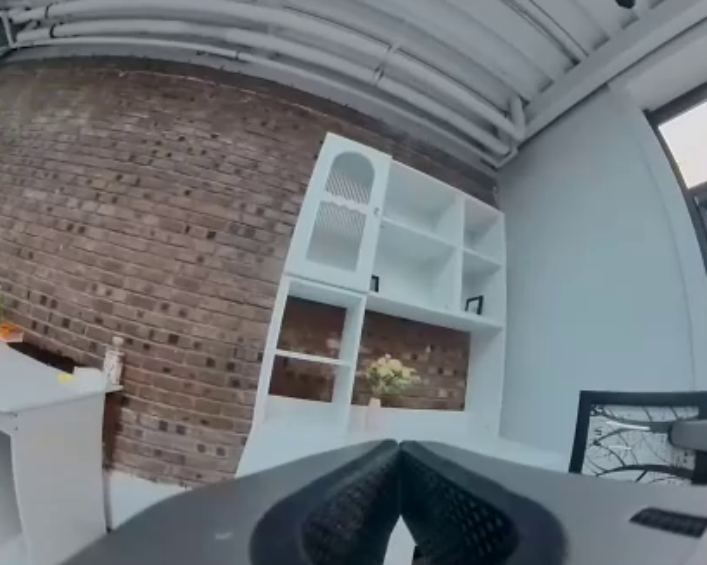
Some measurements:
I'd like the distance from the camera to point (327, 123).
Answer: 146.7 centimeters
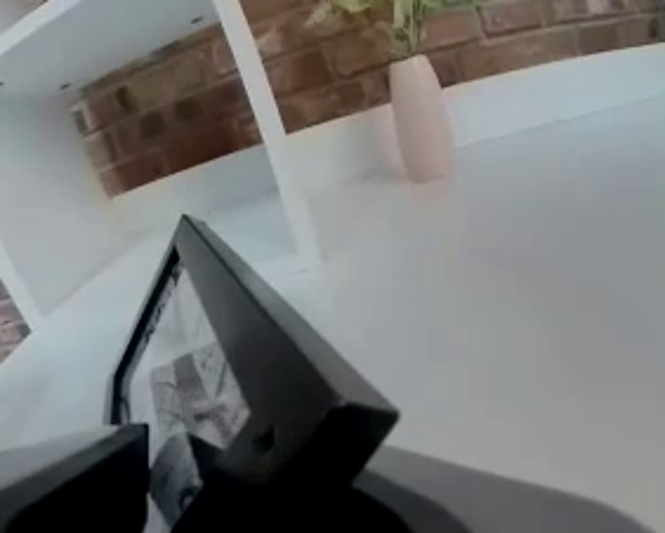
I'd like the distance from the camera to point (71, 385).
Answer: 18.0 centimeters
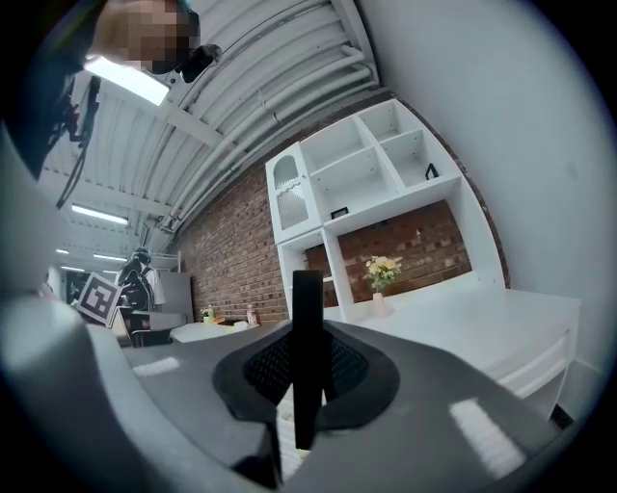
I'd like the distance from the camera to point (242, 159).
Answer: 146.1 centimeters
